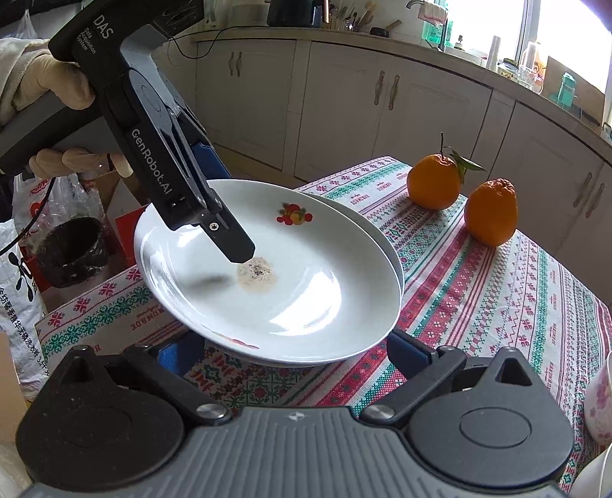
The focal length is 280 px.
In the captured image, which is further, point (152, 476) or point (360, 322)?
point (360, 322)

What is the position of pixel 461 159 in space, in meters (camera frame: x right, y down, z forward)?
(0.219, -0.137, 0.315)

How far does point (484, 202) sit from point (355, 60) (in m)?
0.901

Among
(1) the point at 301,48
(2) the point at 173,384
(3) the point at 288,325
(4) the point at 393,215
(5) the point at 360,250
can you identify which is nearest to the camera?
(2) the point at 173,384

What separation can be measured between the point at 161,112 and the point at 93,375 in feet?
0.405

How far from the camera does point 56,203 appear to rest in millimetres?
739

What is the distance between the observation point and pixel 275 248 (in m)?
0.199

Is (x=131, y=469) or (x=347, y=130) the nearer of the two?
(x=131, y=469)

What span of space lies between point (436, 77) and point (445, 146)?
253mm

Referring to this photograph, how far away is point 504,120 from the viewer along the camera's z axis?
657 millimetres

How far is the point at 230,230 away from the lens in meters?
0.155

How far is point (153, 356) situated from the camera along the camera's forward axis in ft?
0.287

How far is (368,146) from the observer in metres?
1.054

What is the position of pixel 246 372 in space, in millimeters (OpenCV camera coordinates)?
(-33, 73, 178)

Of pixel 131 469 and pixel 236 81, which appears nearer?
pixel 131 469

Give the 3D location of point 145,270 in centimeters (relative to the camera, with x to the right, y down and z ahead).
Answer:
(-6.9, 0.3, 11.8)

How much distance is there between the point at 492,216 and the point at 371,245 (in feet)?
0.756

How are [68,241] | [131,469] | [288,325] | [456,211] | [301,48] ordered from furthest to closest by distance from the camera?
[301,48] → [68,241] → [456,211] → [288,325] → [131,469]

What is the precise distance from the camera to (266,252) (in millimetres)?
193

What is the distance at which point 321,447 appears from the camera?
0.045 m

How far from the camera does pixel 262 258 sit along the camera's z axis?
0.616 feet

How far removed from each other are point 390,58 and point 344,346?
1.062m

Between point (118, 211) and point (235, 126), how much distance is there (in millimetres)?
944
